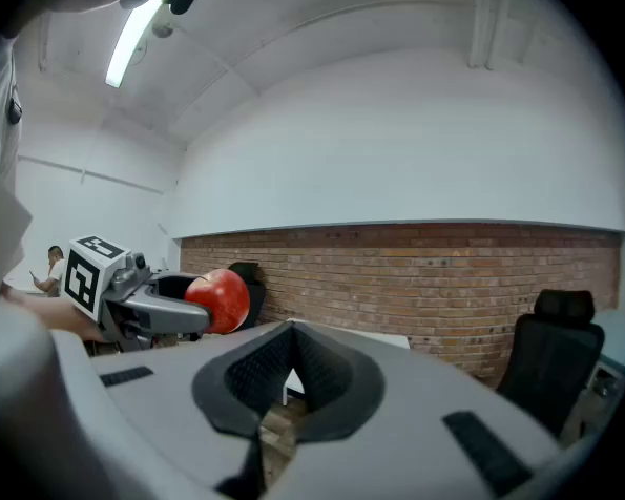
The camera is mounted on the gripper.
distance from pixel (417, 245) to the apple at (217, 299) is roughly 100.8 cm
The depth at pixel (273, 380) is 8.2 cm.
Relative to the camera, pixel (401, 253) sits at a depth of 88.2 cm.
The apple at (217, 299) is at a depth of 15.2 cm.
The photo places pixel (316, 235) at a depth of 110.2 cm.
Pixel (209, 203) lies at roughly 145.4 cm from the camera.
